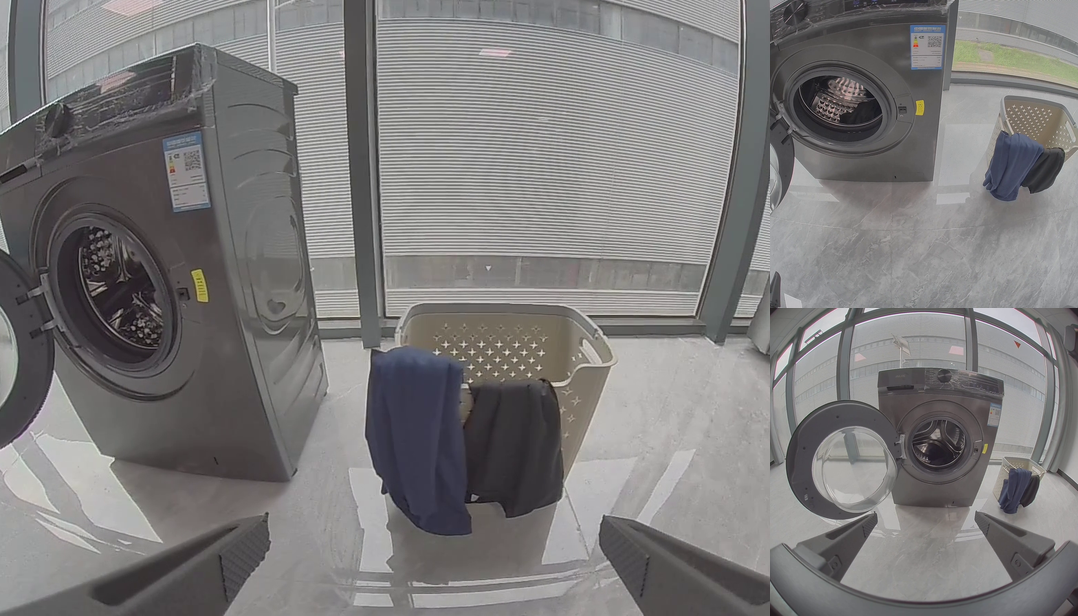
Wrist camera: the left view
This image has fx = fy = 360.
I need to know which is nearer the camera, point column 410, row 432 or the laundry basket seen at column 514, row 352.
Point column 410, row 432.

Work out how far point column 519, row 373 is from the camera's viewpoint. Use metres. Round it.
0.79 m.

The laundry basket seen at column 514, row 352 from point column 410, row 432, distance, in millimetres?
366 mm.

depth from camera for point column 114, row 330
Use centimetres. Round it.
73 cm.

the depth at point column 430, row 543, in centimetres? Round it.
59 cm.

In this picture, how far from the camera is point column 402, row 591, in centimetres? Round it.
51 cm.

